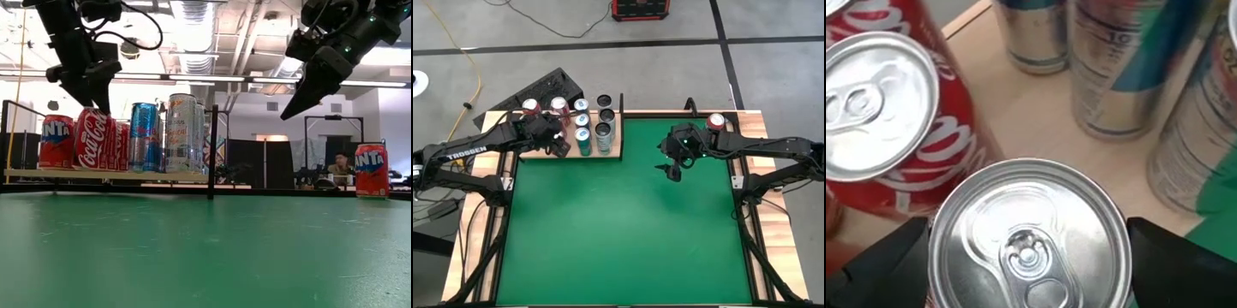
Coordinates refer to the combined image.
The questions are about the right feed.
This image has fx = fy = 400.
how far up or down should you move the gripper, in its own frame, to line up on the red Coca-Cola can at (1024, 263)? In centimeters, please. 0.3 cm down
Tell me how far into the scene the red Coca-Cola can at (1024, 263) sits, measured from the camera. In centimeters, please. 10.3 cm
